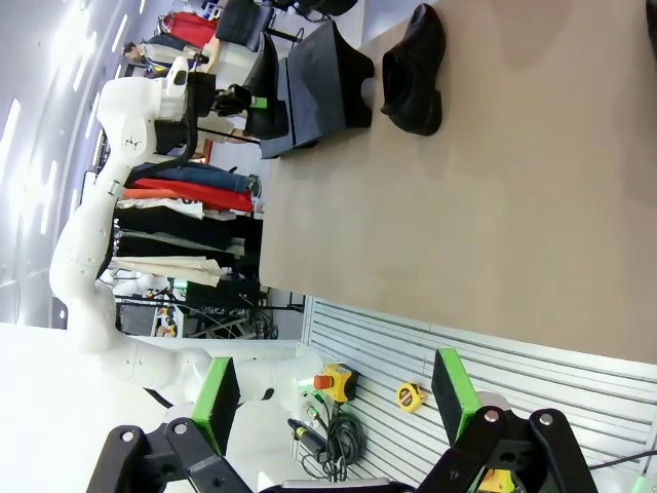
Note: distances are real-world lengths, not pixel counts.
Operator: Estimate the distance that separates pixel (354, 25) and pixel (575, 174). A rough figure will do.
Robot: 2.4 meters
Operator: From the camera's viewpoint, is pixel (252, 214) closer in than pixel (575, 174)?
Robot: no
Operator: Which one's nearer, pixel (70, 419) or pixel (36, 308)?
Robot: pixel (70, 419)
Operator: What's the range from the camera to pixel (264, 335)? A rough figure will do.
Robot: 3.3 meters
